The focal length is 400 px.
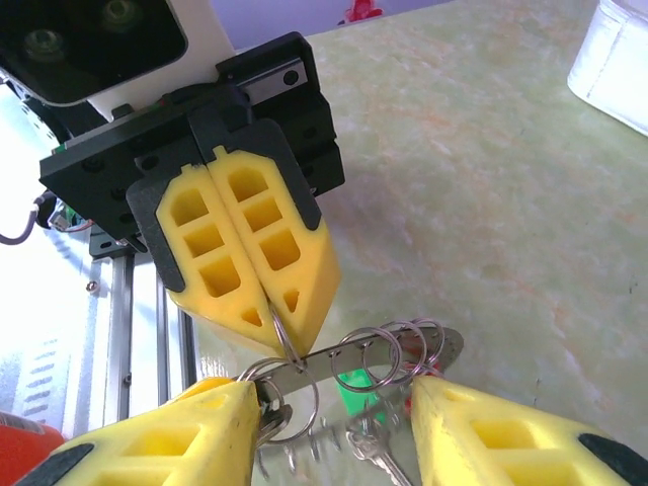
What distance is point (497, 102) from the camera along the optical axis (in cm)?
44.5

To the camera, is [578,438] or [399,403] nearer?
[578,438]

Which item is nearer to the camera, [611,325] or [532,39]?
[611,325]

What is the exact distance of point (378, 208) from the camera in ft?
1.220

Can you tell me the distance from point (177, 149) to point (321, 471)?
21.7cm

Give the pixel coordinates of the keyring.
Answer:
[349, 357]

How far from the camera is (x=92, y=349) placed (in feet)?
1.031

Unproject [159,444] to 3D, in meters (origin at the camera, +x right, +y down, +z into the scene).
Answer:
(-0.031, 0.037, 0.072)

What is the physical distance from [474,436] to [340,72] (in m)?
0.516

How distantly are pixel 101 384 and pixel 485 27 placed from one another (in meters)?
0.616

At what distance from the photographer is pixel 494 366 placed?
0.276m

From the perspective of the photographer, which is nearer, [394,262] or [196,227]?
[196,227]

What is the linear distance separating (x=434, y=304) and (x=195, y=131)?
0.237m

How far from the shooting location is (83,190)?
0.134 m

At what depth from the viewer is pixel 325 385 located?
280 mm

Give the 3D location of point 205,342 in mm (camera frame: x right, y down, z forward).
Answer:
(-95, 78, 308)

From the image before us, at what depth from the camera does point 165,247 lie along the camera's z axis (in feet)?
0.385

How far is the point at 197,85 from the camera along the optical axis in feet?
0.468
